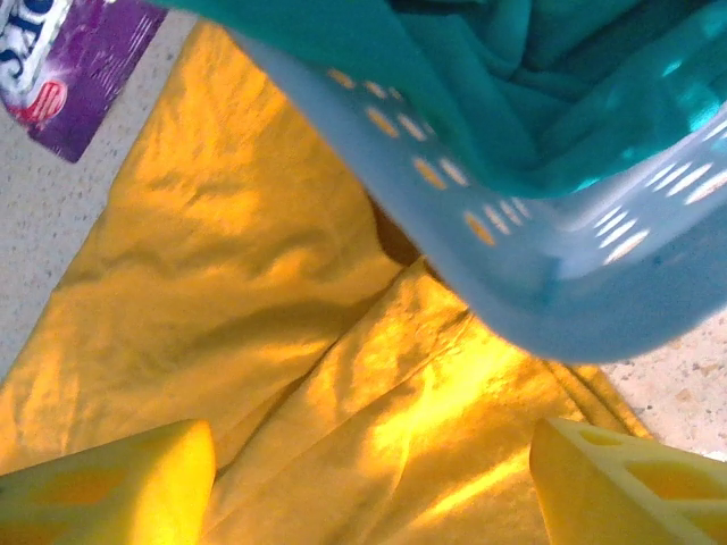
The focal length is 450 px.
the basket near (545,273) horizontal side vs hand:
Right
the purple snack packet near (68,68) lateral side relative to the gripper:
Left
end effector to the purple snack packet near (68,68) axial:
16.5 cm
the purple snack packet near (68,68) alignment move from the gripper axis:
Left 14.5 cm, up 6.9 cm
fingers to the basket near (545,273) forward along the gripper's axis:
1.2 cm
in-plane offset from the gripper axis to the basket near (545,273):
Right 3.5 cm, up 3.3 cm
